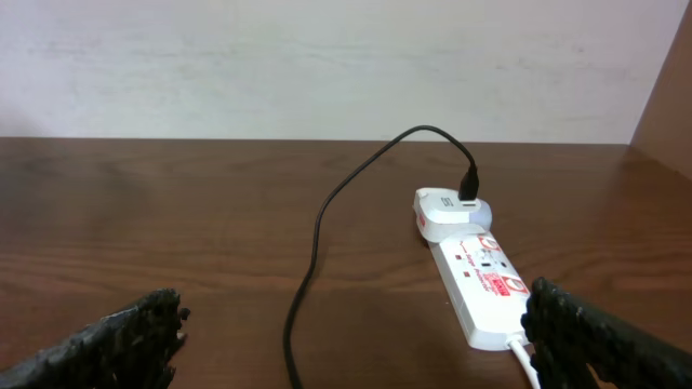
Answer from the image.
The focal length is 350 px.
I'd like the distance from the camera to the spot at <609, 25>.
52.5 cm.

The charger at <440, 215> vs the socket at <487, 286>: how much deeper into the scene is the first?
5.3 cm.

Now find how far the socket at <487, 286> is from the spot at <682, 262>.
24.5 cm.

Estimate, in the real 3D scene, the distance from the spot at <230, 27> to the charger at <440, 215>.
41.0 cm.

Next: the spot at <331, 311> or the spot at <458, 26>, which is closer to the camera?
The spot at <331, 311>.

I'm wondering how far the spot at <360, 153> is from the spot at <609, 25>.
42.3 cm.

